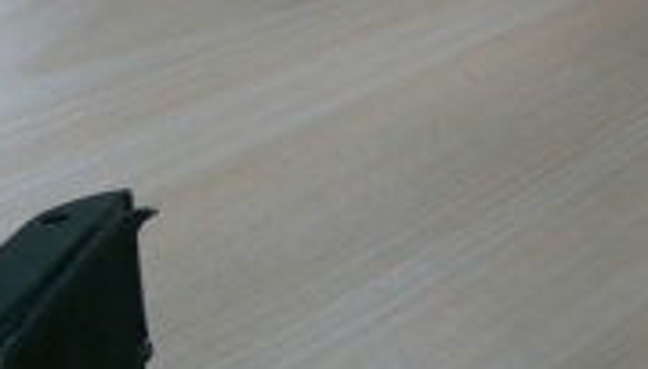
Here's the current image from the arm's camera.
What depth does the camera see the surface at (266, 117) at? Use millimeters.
190 mm
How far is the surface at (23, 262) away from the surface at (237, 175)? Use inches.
4.0 in
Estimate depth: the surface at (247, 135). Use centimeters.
18.6 cm
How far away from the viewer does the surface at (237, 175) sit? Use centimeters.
17.8 cm
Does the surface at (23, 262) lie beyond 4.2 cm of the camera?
Yes
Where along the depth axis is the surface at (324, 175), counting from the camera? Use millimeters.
178 mm
